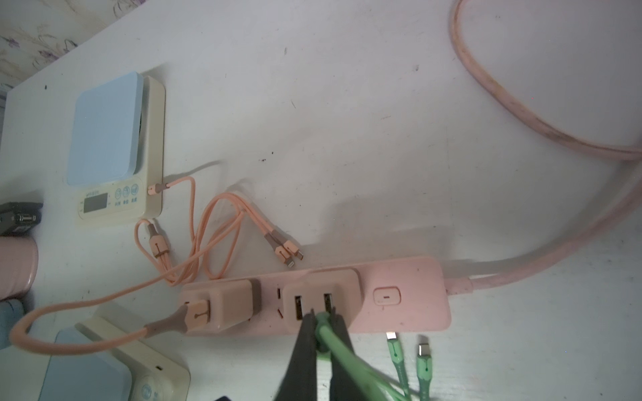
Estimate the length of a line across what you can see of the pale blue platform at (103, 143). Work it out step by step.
True size: about 12.6 cm
Edge pixels: (100, 183), (110, 81)
Size in the image = sqrt((110 - 100)^2 + (183 - 81)^2) = 102 px
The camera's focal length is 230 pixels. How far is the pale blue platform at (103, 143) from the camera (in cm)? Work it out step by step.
Depth = focal length * true size / size in the image = 230 * 12.6 / 102 = 28.4 cm
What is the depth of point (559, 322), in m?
0.148
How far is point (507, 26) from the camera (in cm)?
18.2
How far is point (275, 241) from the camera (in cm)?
21.3
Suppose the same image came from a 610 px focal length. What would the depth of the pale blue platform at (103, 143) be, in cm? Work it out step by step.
Depth = focal length * true size / size in the image = 610 * 12.6 / 102 = 75.4 cm
